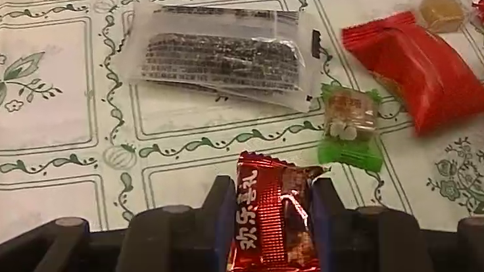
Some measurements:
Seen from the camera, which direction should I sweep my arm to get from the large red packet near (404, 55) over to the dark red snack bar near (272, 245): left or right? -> left
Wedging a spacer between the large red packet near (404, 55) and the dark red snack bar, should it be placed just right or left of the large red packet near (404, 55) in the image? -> left
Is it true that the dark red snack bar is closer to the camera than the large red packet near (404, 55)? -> yes
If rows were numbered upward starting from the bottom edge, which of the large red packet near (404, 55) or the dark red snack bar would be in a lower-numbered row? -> the dark red snack bar
